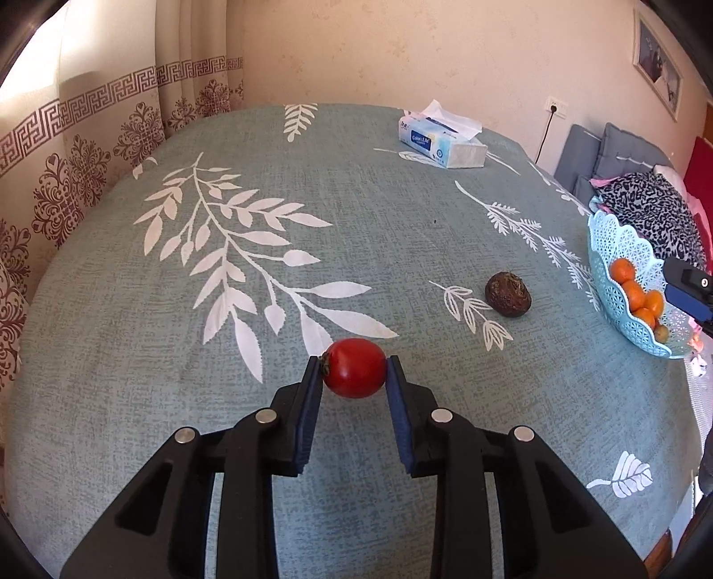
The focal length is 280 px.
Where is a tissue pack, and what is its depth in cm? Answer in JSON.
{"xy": [432, 137], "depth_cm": 34.3}
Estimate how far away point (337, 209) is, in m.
0.260
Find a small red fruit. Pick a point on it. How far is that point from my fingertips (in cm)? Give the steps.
Where the fingertips would meet: at (353, 366), depth ~ 13.1 cm
Small red fruit: at (352, 364), depth ~ 10.9 cm
Forward = object depth - fingertip depth = 10.9 - 13.1 = -2.2 cm
Right of the fingertips ~ 0.0 cm
Down from the fingertips ~ -0.6 cm
Distance = sqrt(forward**2 + right**2 + down**2) = sqrt((-2.2)**2 + 0.0**2 + (-0.6)**2) = 2.3 cm
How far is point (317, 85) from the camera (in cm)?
86.2
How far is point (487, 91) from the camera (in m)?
0.896
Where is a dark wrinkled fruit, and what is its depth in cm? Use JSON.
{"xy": [506, 292], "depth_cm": 18.4}
